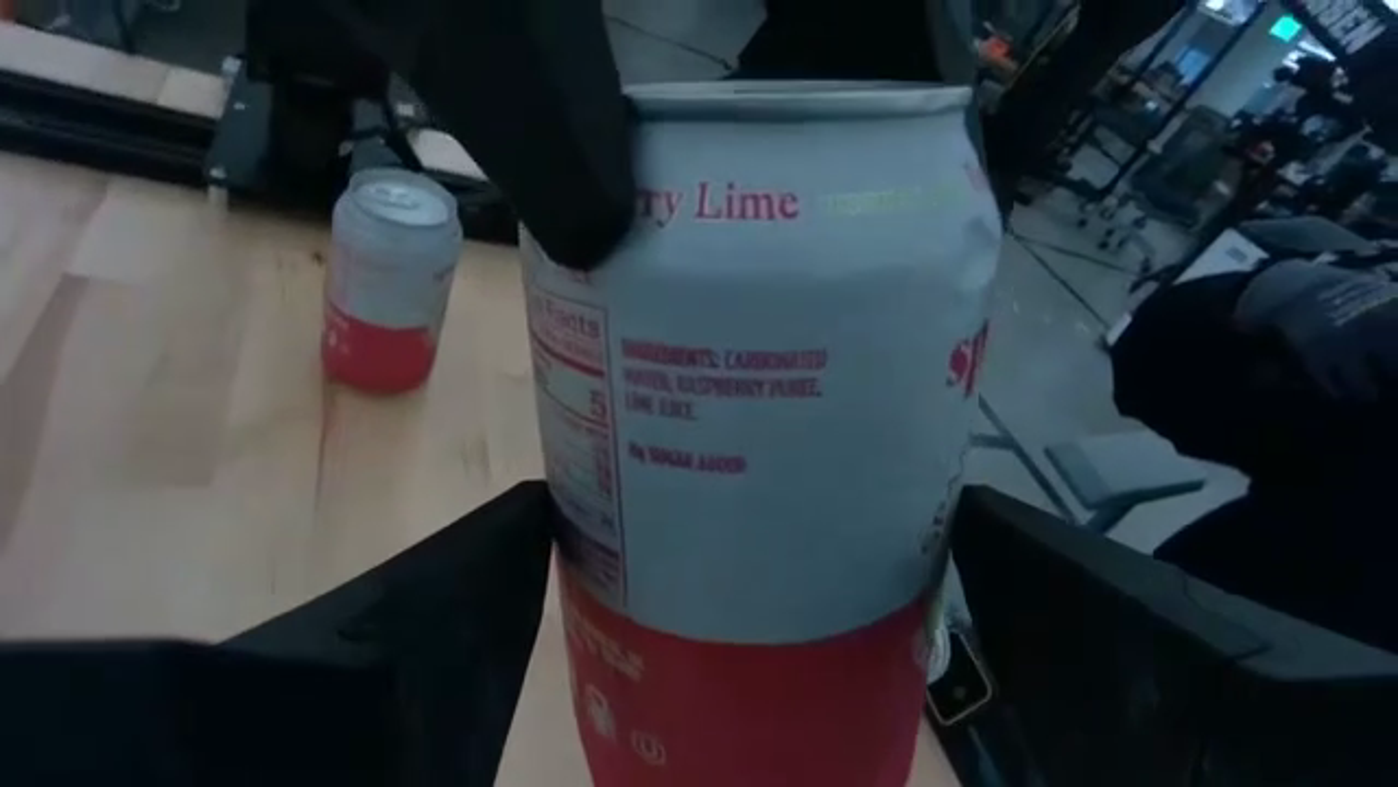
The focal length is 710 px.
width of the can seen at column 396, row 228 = 6.4 cm
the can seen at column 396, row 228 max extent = 13.2 cm
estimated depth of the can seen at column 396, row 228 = 36.6 cm
